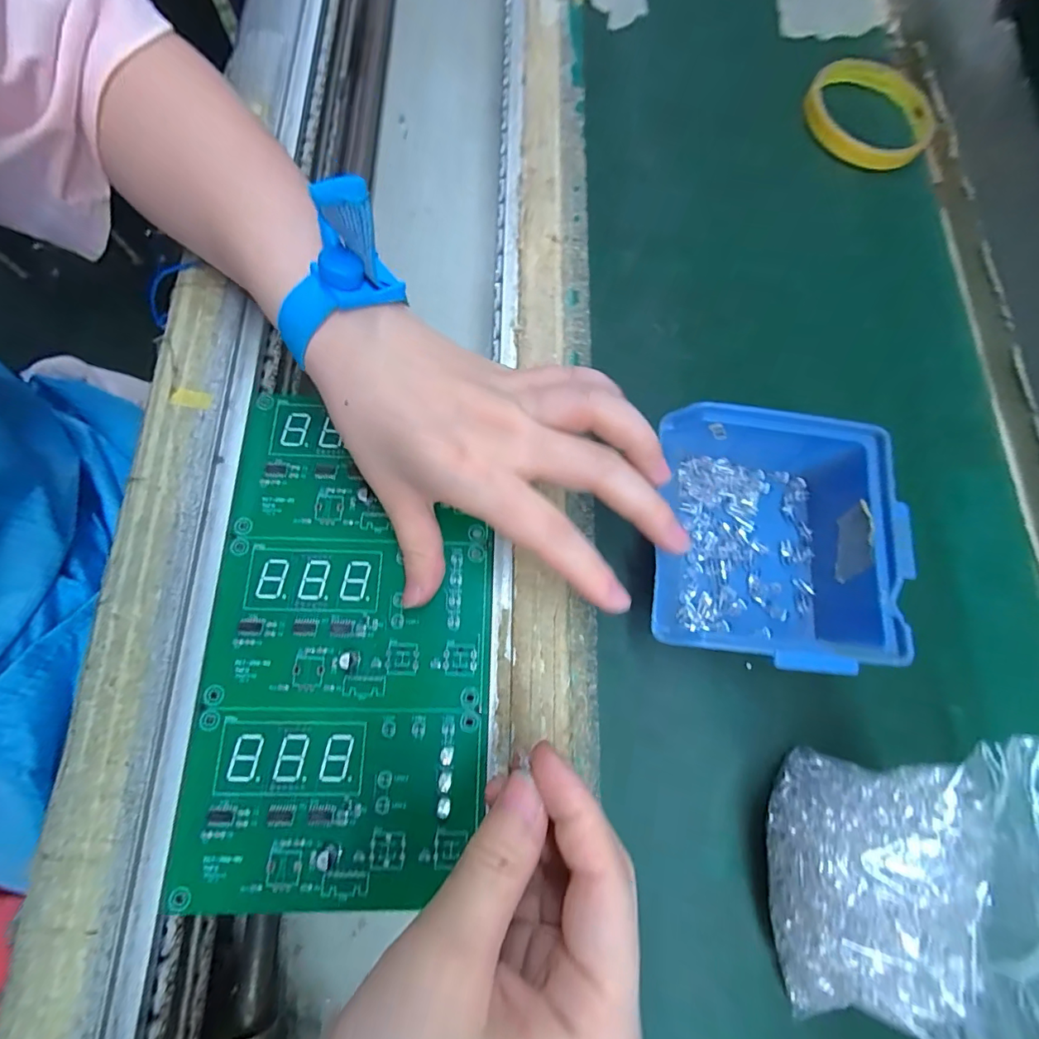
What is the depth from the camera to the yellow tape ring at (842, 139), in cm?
32.6
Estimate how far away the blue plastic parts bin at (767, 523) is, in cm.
21.4
